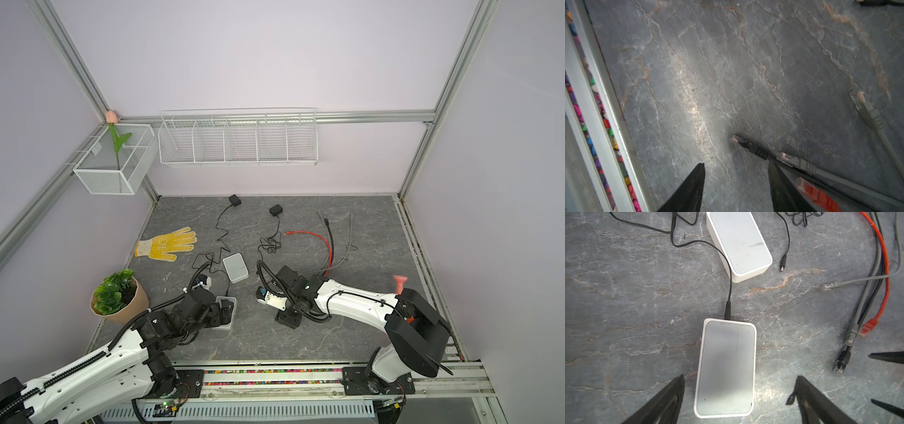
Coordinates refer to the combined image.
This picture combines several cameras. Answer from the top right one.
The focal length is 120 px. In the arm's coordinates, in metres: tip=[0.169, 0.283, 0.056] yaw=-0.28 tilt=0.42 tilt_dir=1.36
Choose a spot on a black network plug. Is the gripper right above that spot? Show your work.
Black network plug: at (744, 143)
Going straight down, the gripper lands at: (736, 145)
Offset right in the image ≈ 0.009 m
Offset up in the image ≈ 0.008 m
Image right, in the arm's axes = (cos(yaw), sin(yaw)) = (cos(-0.28), sin(-0.28)) = (0.961, -0.276)
Image up, in the arm's axes = (-sin(yaw), cos(yaw)) = (0.276, 0.961)
Move = offset right × image right + offset up × image up = 0.009 × (0.961, -0.276) + 0.008 × (0.276, 0.961) = (0.011, 0.005) m
New position = tip + move = (0.169, 0.283) + (0.011, 0.005) = (0.180, 0.288) m
Distance to move = √(0.011² + 0.005²) = 0.012 m
Lined up (within 0.02 m)? 0.012 < 0.02, so yes
